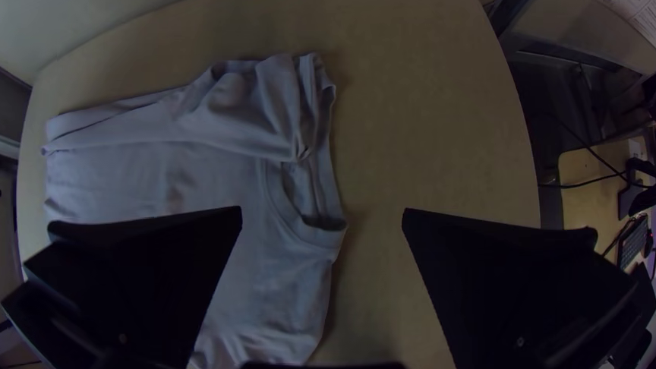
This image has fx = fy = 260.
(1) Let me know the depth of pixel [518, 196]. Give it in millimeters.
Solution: Pixel [518, 196] sits about 298 millimeters away.
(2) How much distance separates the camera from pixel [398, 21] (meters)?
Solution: Around 0.325 meters.
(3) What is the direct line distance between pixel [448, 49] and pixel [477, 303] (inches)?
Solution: My estimate is 14.7 inches.
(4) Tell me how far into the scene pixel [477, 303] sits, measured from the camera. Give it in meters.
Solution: 0.062 meters from the camera.
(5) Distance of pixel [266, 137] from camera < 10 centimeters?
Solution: No.
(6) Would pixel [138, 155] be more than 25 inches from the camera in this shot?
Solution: No.
